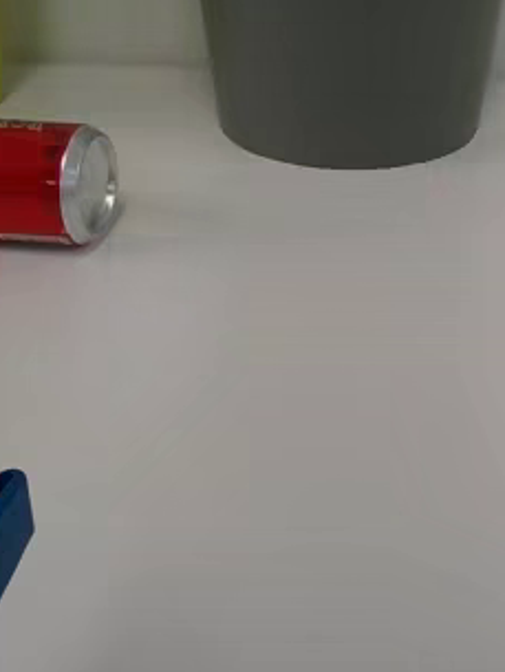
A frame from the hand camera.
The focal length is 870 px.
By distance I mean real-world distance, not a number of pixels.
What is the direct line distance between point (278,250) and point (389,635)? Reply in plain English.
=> I get 20.1 cm.
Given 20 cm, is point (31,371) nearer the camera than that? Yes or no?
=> no
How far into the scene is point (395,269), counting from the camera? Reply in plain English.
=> It's 36.8 cm away.
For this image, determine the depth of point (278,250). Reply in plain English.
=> About 38.6 cm.
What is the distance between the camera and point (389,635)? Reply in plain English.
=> It's about 22.1 cm away.
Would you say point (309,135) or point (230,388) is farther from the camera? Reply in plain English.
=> The more distant is point (309,135).
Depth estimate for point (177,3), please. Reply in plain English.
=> Close to 59.2 cm.
